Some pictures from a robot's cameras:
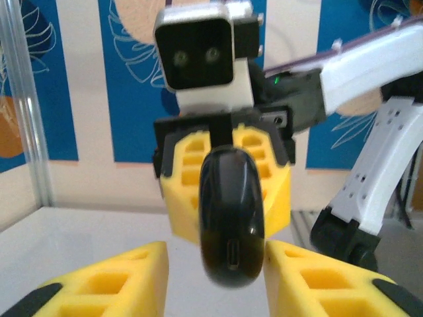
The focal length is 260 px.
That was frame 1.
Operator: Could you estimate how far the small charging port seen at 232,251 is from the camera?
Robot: About 73 mm
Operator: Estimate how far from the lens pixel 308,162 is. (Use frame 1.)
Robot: About 690 mm
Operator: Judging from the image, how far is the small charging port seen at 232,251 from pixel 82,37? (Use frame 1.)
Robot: About 771 mm
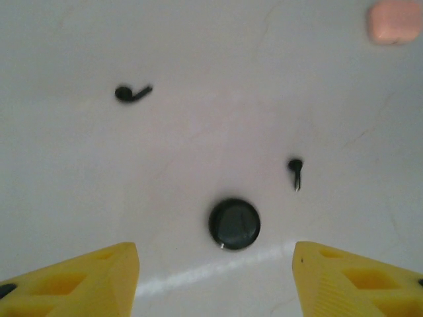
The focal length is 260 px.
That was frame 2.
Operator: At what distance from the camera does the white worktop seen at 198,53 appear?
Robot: About 247 mm
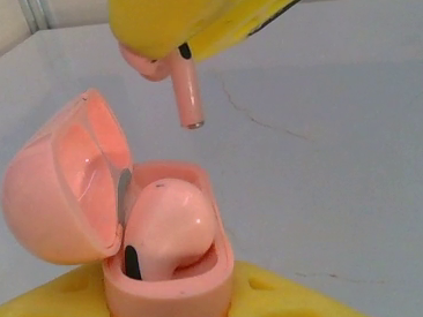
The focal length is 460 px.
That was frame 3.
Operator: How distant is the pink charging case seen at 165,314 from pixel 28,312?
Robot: About 22 mm
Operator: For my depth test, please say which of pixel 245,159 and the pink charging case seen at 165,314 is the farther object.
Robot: Pixel 245,159
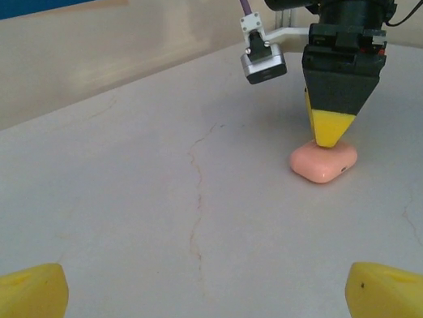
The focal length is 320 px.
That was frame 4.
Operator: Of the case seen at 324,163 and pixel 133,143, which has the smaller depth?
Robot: The case seen at 324,163
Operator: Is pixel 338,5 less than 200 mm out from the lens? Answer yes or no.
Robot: No
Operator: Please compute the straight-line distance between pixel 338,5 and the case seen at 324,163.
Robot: About 142 mm
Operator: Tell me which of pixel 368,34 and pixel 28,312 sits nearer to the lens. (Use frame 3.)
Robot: Pixel 28,312
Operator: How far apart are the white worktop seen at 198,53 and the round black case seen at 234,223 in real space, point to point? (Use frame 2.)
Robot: About 163 mm
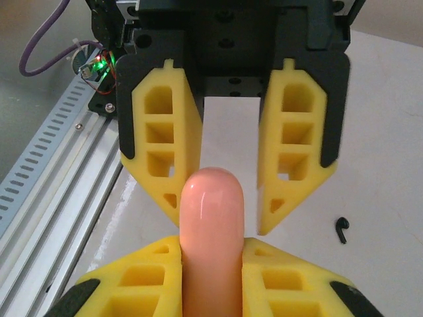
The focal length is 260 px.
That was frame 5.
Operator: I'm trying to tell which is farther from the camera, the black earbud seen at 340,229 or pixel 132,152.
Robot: The black earbud seen at 340,229
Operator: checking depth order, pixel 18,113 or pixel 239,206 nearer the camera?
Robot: Pixel 239,206
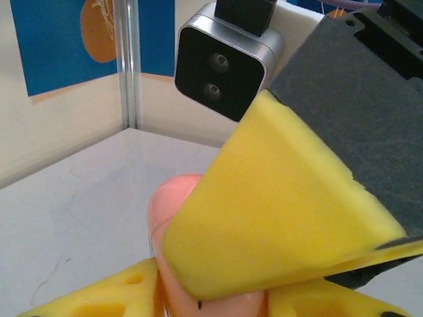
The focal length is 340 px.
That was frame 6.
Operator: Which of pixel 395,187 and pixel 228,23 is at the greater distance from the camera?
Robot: Pixel 228,23
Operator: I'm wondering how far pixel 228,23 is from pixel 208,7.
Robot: About 11 mm
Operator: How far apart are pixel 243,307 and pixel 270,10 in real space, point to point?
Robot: About 110 mm
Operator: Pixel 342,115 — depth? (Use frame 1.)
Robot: About 647 mm
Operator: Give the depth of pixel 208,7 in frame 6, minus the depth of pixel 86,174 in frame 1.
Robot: -636 mm
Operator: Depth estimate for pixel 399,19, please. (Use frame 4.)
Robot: About 609 mm
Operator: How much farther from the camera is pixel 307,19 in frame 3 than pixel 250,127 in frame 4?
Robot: 167 mm
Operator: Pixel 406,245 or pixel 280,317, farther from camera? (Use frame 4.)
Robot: Pixel 406,245
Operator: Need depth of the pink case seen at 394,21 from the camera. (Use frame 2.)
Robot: About 275 mm
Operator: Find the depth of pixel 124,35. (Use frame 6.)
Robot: About 781 mm
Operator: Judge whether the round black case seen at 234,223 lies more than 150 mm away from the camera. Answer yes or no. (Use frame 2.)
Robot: Yes
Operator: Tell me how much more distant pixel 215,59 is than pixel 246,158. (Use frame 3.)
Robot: About 159 mm
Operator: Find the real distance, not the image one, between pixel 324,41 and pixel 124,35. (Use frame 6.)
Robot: About 784 mm
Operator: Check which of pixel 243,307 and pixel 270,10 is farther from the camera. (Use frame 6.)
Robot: Pixel 270,10
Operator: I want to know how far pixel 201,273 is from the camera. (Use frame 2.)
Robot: About 246 mm
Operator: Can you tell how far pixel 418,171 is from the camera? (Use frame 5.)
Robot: About 375 mm
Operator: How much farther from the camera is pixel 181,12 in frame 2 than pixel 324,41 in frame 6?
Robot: 166 mm
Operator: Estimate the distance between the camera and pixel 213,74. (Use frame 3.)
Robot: About 471 mm
